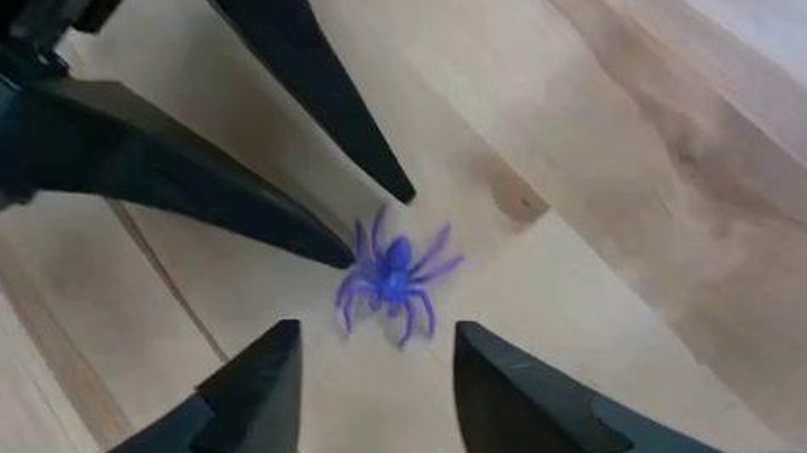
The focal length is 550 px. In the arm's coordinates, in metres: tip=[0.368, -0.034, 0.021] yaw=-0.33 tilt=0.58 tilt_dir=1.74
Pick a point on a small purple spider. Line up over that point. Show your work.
Small purple spider: at (390, 279)
Going straight down, the gripper lands at: (408, 348)
Offset right in the picture ≈ -0.005 m
Offset up in the picture ≈ 0.016 m
Picture right, in the arm's axes = (cos(yaw), sin(yaw)) = (cos(-0.33), sin(-0.33)) = (0.946, -0.324)
Picture up, in the arm's axes = (-sin(yaw), cos(yaw)) = (0.324, 0.946)
Move = offset right × picture right + offset up × picture up = -0.005 × (0.946, -0.324) + 0.016 × (0.324, 0.946) = (0.000, 0.017) m
Target = tip + move = (0.368, -0.034) + (0.000, 0.017) = (0.368, -0.017) m
Distance to move = √(0.000² + 0.017²) = 0.017 m
Lined up before the move (within 0.02 m)? 0.017 < 0.02, so yes
